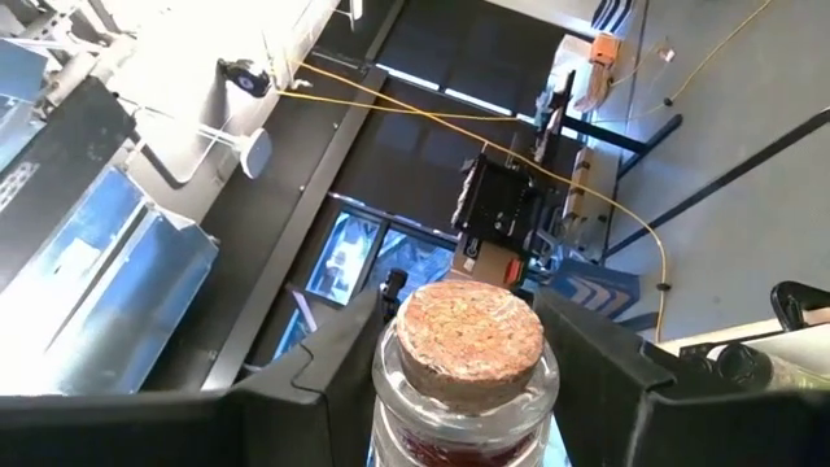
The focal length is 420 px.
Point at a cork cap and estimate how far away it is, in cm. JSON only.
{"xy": [471, 339], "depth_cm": 9.0}
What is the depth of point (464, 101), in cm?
427.0
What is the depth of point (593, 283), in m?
2.602
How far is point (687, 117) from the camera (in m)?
2.679
